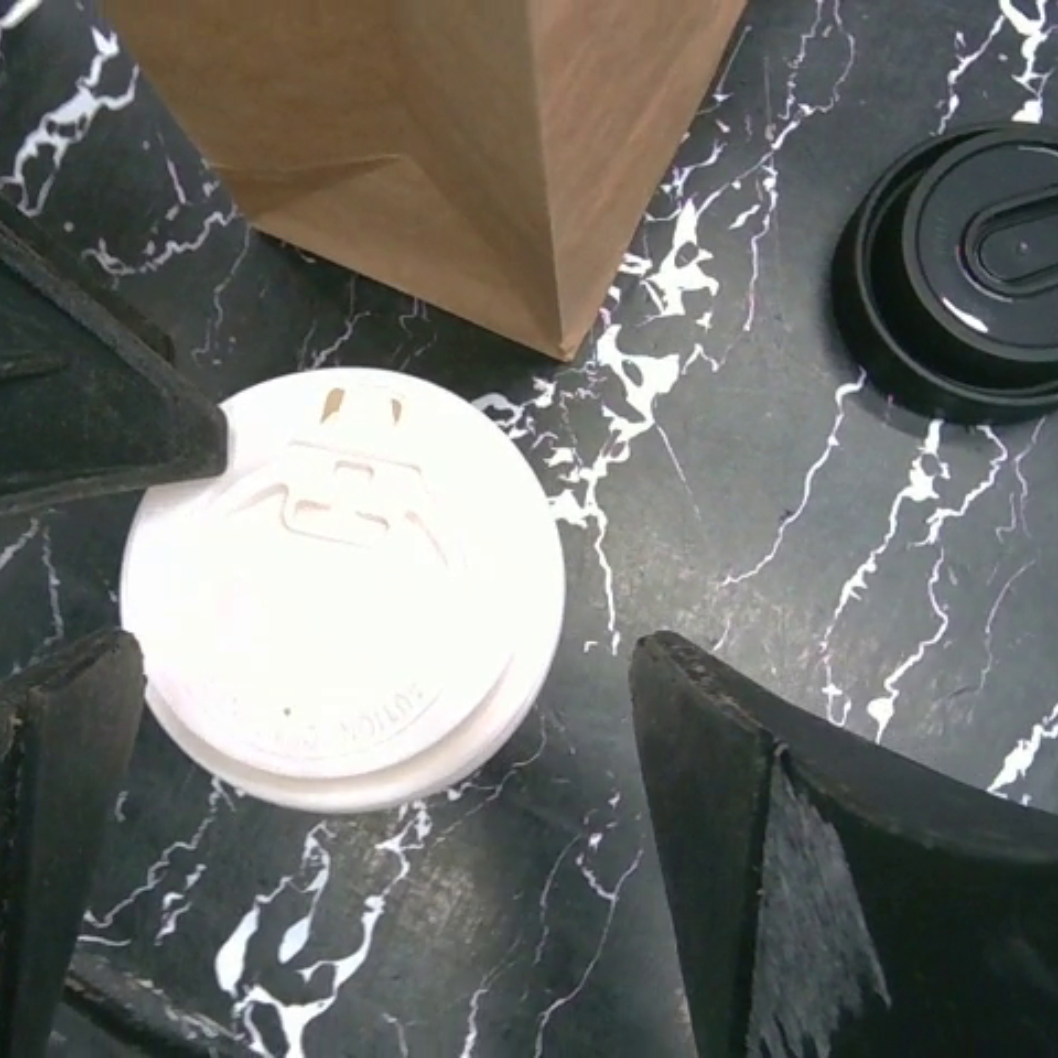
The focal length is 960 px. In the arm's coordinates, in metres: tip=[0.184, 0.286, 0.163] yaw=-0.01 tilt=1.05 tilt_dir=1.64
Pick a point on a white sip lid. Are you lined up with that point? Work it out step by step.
White sip lid: pixel (347, 571)
Where the gripper would land if lowered vertically: (408, 660)
Gap right in the image ≈ -0.011 m
Gap up in the image ≈ 0.017 m
Image right, in the arm's axes = (cos(yaw), sin(yaw)) = (cos(-0.01), sin(-0.01)) = (1.000, -0.010)
Image up, in the arm's axes = (-sin(yaw), cos(yaw)) = (0.010, 1.000)
Move = gap right × image right + gap up × image up = -0.011 × (1.000, -0.010) + 0.017 × (0.010, 1.000) = (-0.011, 0.017) m
Goal = tip + move = (0.184, 0.286) + (-0.011, 0.017) = (0.173, 0.303) m
Length of the move = √((-0.011)² + 0.017²) = 0.02025 m
Lined up (within 0.02 m)? 0.02025 ≥ 0.02, so no
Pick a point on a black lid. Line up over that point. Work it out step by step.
Black lid: pixel (1001, 254)
Where the gripper would land if lowered vertically: (408, 660)
Gap right in the image ≈ 0.158 m
Gap up in the image ≈ 0.117 m
Image right, in the arm's axes = (cos(yaw), sin(yaw)) = (cos(-0.01), sin(-0.01)) = (1.000, -0.010)
Image up, in the arm's axes = (-sin(yaw), cos(yaw)) = (0.010, 1.000)
Move = gap right × image right + gap up × image up = 0.158 × (1.000, -0.010) + 0.117 × (0.010, 1.000) = (0.159, 0.115) m
Goal = tip + move = (0.184, 0.286) + (0.159, 0.115) = (0.343, 0.401) m
Length of the move = √(0.159² + 0.115²) = 0.196 m
Already lined up (within 0.02 m)? 0.196 ≥ 0.02, so no
